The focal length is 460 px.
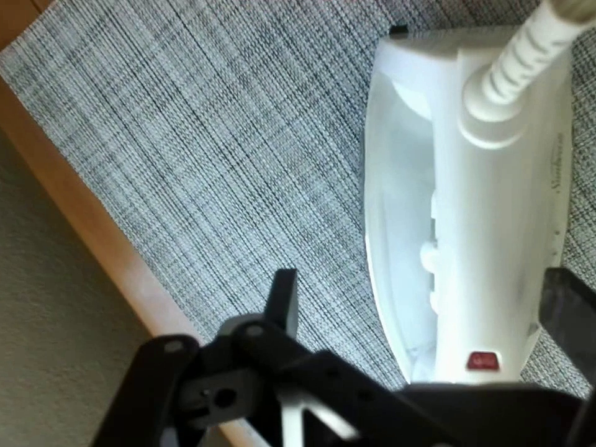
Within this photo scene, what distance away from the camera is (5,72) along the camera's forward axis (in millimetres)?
322

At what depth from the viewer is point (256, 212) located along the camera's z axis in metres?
0.300

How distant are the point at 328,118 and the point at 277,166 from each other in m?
0.044

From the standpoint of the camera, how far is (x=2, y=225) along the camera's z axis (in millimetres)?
374

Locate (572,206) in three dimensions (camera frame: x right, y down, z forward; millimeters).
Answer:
(154, -10, 245)

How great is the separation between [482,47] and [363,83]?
130 mm

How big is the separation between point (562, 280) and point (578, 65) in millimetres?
148

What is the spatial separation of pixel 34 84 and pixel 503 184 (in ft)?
1.013

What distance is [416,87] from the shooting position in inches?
6.20

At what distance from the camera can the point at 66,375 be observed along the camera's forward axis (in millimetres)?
375

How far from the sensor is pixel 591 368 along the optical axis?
12.4cm

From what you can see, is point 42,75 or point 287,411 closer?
point 287,411

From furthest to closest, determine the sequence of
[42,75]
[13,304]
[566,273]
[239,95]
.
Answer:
1. [13,304]
2. [42,75]
3. [239,95]
4. [566,273]

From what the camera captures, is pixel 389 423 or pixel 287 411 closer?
pixel 389 423

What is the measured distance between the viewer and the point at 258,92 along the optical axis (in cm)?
28.0

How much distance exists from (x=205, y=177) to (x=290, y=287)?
0.180m

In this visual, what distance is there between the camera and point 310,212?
0.290 meters

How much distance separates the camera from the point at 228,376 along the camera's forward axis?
0.113 metres

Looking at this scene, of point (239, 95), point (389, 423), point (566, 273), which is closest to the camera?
point (389, 423)

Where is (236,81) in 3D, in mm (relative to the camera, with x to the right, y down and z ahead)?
(-37, -87, 282)

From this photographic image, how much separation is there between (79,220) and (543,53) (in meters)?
0.319

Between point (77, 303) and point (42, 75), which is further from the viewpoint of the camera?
point (77, 303)

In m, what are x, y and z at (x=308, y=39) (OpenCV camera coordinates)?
(0.007, -0.106, 0.264)
